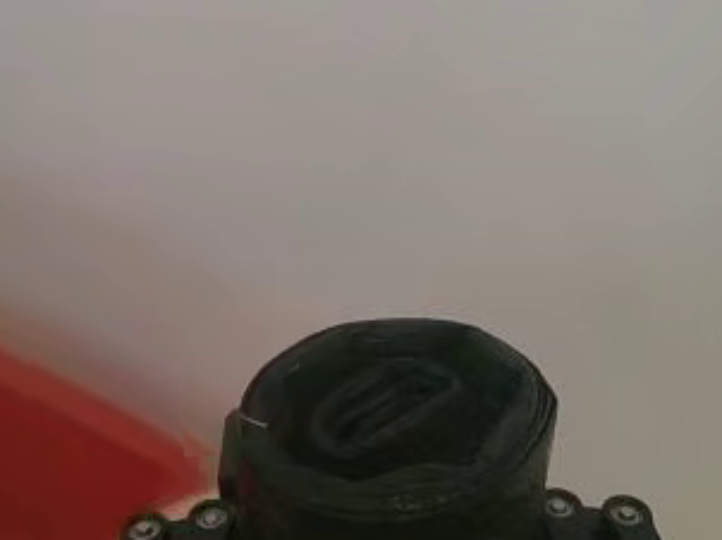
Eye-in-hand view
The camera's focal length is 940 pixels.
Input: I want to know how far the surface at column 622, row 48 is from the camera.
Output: Looks like 0.251 metres.
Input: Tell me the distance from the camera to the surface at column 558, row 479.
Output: About 0.331 metres.
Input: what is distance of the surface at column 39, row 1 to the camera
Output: I'd estimate 0.347 metres.
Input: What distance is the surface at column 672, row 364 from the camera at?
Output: It's 0.287 metres away.
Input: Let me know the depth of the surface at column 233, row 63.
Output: Its depth is about 0.316 metres.
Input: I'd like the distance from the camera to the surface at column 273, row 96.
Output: The camera is 0.314 metres from the surface at column 273, row 96.
